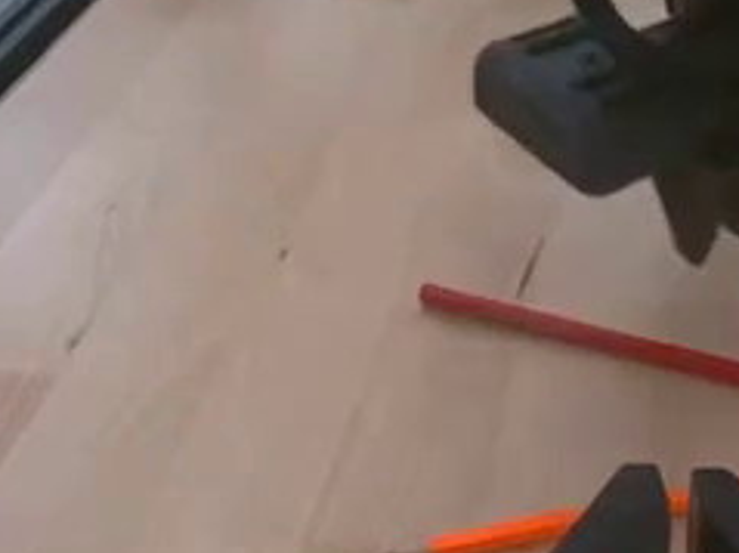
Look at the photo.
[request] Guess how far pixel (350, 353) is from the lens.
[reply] 34.4 cm.
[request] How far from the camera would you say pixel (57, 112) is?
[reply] About 45.7 cm from the camera.
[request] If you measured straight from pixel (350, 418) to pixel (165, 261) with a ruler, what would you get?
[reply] Approximately 10.2 cm.
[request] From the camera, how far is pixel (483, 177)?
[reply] Pixel (483, 177) sits about 41.4 cm away.
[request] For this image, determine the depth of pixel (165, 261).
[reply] The camera is 38.4 cm from pixel (165, 261).
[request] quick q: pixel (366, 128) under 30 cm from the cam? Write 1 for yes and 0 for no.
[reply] 0
